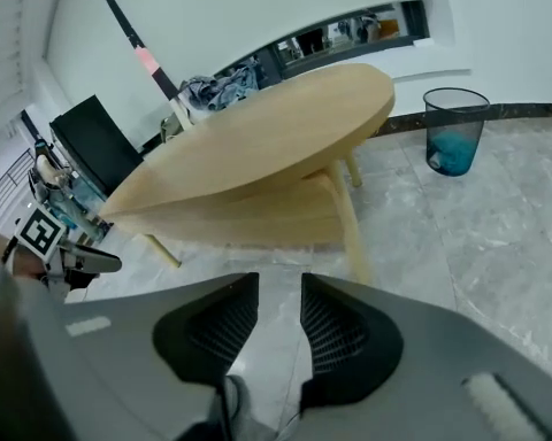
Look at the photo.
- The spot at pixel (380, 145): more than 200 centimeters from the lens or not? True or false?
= false
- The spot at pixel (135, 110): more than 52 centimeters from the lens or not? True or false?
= true
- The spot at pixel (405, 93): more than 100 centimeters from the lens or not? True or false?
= false
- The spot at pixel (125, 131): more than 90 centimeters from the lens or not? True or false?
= true
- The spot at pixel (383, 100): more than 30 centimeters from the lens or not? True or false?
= false
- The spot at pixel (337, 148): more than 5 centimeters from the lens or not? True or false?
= true
